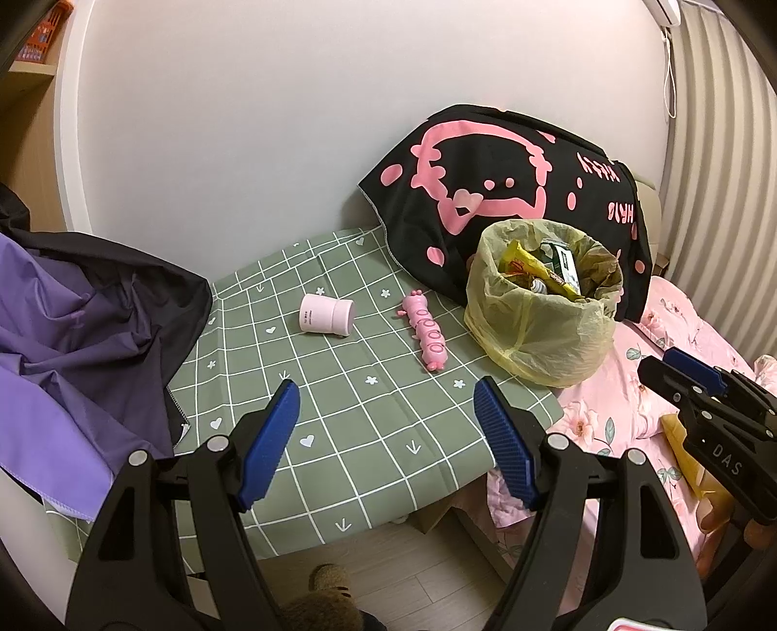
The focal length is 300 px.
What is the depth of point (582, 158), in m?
0.596
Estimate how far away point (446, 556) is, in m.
0.730
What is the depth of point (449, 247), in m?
0.493
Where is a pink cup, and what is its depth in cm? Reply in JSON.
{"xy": [322, 314], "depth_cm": 39.2}
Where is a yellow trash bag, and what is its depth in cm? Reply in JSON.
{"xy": [548, 340], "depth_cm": 31.6}
